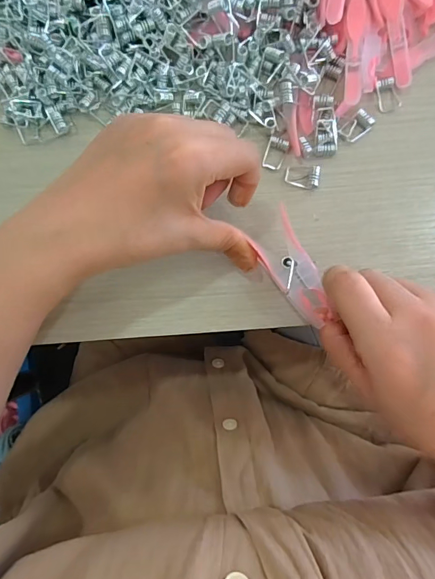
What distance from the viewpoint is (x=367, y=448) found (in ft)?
1.02

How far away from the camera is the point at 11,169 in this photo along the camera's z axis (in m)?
0.29

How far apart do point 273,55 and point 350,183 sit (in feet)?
0.33

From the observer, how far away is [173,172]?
0.19 metres

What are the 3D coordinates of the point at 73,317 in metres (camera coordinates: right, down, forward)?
(-0.096, 0.019, 0.269)

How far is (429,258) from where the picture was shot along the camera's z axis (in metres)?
0.27

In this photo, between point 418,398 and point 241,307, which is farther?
point 241,307

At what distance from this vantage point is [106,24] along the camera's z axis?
0.893 ft

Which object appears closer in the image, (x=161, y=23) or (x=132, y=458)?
(x=161, y=23)

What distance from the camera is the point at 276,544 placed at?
189mm

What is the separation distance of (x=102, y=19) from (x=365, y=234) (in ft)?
0.75

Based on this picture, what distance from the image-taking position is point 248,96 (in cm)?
28.1

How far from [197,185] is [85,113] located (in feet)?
0.45

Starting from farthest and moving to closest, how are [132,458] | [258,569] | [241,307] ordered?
1. [132,458]
2. [241,307]
3. [258,569]

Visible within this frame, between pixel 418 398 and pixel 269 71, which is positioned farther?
pixel 269 71

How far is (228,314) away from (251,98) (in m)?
0.15

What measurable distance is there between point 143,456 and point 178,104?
10.44 inches

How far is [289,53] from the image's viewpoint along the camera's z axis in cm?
27.9

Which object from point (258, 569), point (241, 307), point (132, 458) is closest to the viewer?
point (258, 569)

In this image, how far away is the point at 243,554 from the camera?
0.611ft

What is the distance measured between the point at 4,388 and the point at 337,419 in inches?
9.70

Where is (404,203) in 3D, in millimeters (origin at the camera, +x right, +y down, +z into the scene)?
(125, -58, 271)

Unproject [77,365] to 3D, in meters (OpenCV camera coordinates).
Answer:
(-0.157, 0.086, 0.455)
